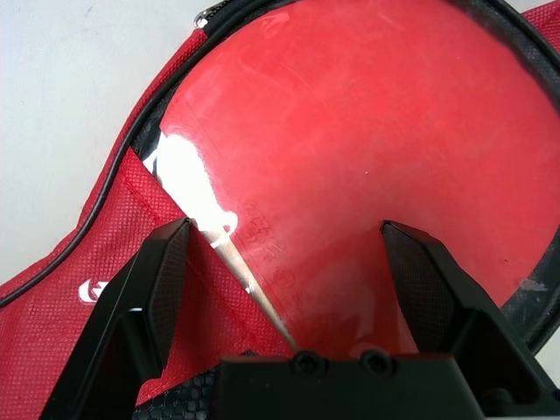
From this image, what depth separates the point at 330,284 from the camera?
13.3 cm

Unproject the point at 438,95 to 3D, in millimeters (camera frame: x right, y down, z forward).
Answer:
(71, -49, 148)

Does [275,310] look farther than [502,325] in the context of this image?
Yes

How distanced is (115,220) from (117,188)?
0.043 ft

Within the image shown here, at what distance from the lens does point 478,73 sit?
151mm

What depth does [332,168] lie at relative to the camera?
0.450 ft

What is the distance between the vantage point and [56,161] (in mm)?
146

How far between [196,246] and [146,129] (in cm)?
5.3

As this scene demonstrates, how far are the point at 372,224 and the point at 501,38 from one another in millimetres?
106

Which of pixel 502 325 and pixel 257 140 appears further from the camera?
pixel 257 140

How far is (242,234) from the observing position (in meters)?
0.132

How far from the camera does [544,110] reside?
151mm

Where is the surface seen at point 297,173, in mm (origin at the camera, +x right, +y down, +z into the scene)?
(9, -14, 136)

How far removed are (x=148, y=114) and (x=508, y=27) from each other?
164mm

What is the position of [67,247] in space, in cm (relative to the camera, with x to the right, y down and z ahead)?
(-8.2, 1.5, 13.5)

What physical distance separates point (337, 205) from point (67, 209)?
11.2 cm

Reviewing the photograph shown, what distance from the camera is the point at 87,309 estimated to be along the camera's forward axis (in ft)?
0.435

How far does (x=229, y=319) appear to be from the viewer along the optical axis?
0.130 metres

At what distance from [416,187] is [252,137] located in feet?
0.225

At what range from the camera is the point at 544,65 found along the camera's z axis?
15.3cm
